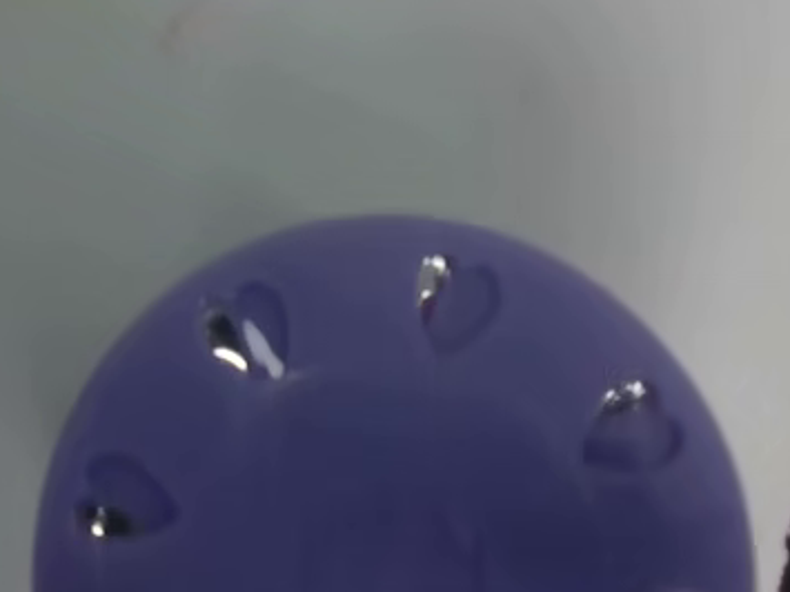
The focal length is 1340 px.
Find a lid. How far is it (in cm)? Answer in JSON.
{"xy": [399, 479], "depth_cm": 13.5}
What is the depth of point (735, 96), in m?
0.19
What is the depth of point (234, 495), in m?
0.14
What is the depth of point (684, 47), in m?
0.19
